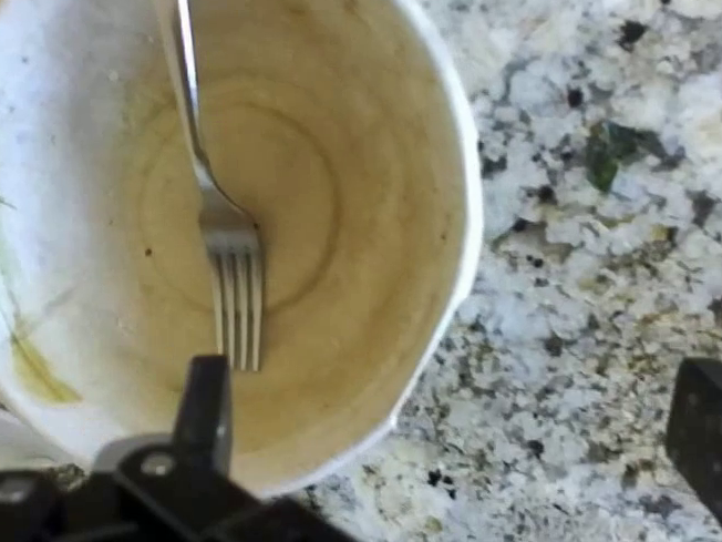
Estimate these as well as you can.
What is the depth value of the spot at pixel column 652, row 324? I need it in inches.
13 in.
Locate the bowl fork with one point.
column 229, row 225
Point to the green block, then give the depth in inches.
Not found.
